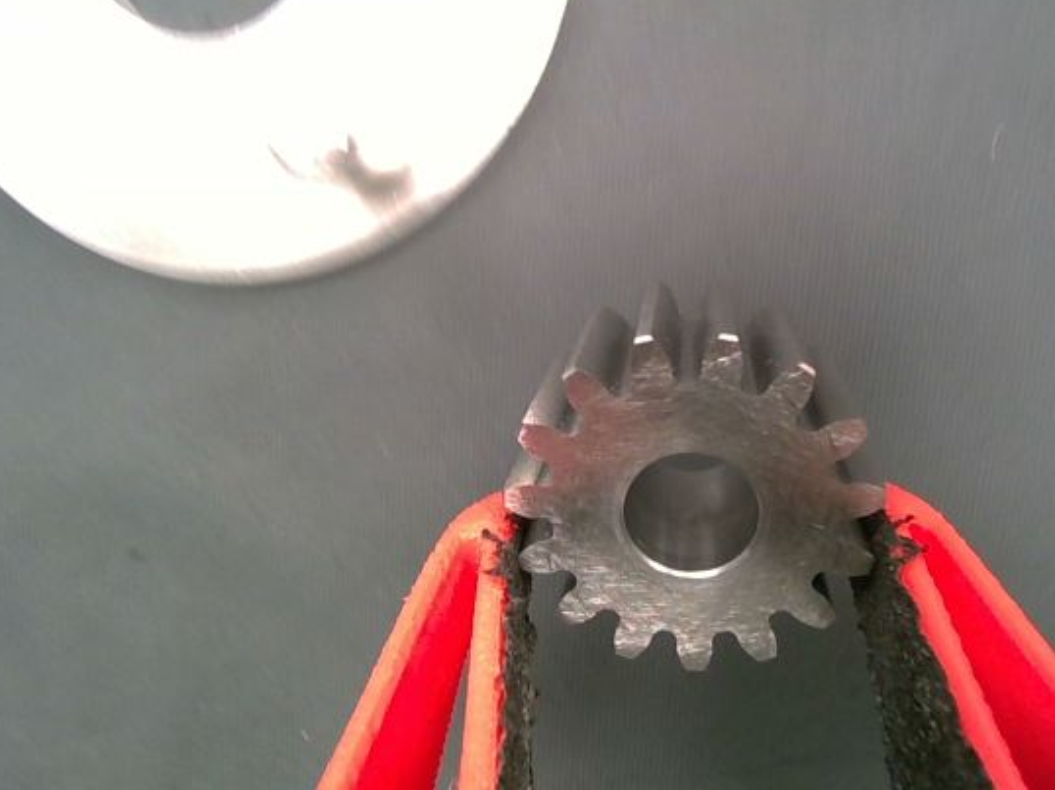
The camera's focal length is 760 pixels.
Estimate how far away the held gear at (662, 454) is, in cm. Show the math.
True span ≈ 3.8 cm
Edges: (578, 345), (783, 611)
Apparent span = sqrt((783 - 578)^2 + (611 - 345)^2) = 336 px
Depth = focal length * true span / apparent span = 760 * 3.8 / 336 = 8.6 cm
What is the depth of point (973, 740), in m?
0.06
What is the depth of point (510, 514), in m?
0.09
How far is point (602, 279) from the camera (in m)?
0.14
